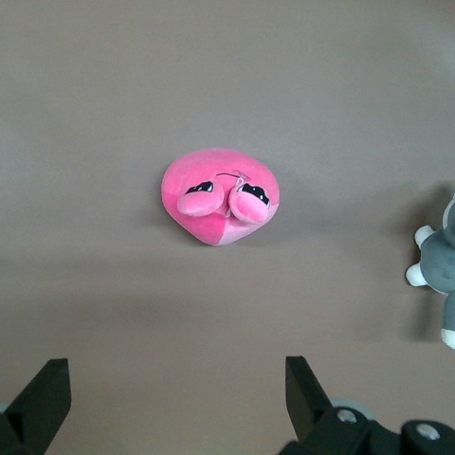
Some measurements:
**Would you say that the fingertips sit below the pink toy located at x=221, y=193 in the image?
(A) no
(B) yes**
(B)

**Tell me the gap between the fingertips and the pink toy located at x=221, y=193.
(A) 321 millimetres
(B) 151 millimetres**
(A)

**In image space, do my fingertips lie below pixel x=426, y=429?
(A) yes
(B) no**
(B)

